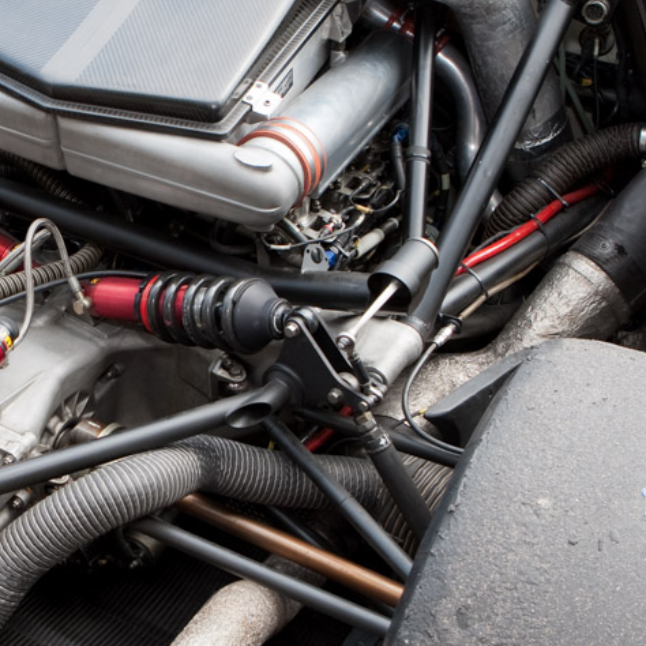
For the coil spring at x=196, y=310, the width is 0.3 ft.
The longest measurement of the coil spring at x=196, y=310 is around 0.5 ft.
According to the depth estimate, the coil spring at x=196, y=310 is 7.0 ft from the camera.
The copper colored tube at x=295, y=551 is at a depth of 7.0 ft.
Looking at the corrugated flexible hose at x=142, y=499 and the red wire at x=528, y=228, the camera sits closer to the corrugated flexible hose.
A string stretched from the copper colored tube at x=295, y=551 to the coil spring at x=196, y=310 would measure 1.0 ft.
